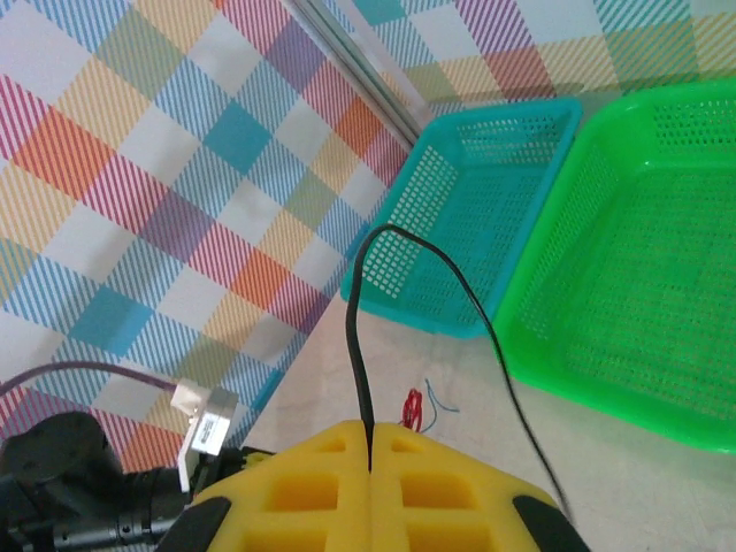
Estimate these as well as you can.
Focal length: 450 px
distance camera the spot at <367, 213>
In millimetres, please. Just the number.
938
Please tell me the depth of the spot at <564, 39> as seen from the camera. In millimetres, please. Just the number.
554
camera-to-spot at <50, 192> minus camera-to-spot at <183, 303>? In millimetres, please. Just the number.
-144
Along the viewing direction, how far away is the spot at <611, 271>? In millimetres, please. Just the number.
540
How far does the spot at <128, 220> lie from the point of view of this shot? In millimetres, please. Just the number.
665
